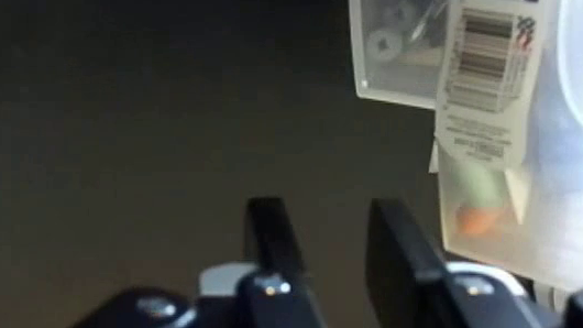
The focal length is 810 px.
Is a left pan the correct fix for the barcode at column 482, row 63 being off-centre?
A) no
B) yes
A)
Dragging the barcode at column 482, row 63 to the right in the image: away from the centre or toward the centre?
A) toward the centre
B) away from the centre
B)
